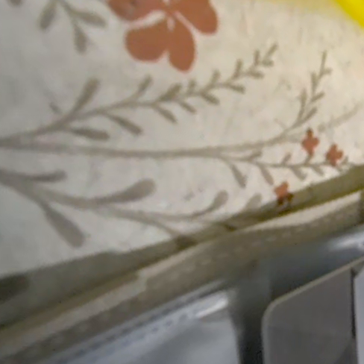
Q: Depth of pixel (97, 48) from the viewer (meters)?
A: 0.071 m, roughly.
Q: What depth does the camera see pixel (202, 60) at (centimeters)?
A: About 7.8 cm.
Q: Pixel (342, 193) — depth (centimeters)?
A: 9.4 cm.
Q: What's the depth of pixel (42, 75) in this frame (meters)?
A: Close to 0.068 m.
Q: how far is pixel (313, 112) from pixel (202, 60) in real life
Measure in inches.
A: I'd say 0.9 in.
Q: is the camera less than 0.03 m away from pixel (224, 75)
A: no
